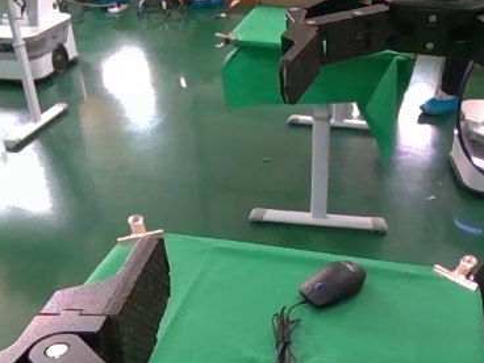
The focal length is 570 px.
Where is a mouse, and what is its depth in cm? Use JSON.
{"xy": [333, 286], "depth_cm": 81.4}
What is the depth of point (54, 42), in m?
3.322
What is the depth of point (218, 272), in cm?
86.0
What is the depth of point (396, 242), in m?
2.153
